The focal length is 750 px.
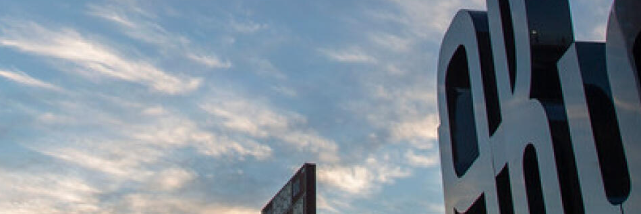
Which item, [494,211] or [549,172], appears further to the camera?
[494,211]

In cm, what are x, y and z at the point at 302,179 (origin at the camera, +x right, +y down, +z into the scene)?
(-70, 264, 2733)

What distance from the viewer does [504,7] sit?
683 inches

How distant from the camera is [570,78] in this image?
46.3 ft

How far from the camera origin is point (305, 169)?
27.2 metres

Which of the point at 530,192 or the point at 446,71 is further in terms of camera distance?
the point at 446,71

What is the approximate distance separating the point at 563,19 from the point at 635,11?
11.1 ft

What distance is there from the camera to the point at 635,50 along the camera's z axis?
478 inches

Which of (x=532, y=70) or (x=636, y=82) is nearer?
(x=636, y=82)

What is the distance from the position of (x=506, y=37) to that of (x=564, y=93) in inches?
112

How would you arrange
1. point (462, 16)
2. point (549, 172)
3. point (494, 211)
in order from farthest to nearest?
point (462, 16) → point (494, 211) → point (549, 172)

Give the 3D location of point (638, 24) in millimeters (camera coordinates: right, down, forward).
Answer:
(4642, -1213, 11951)

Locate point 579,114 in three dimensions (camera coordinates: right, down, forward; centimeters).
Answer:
(440, 14, 1371)

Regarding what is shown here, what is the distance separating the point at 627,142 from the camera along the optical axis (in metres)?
12.3

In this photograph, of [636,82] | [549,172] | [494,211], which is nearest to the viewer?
[636,82]

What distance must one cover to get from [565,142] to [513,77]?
7.68 ft

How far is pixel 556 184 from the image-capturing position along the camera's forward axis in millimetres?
14378

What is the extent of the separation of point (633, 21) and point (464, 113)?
9620 mm

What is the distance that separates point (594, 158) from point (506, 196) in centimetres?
420

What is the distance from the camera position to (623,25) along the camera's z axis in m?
12.4

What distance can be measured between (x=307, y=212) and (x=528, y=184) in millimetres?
11879

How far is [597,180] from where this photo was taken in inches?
518

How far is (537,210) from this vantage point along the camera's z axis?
50.9ft
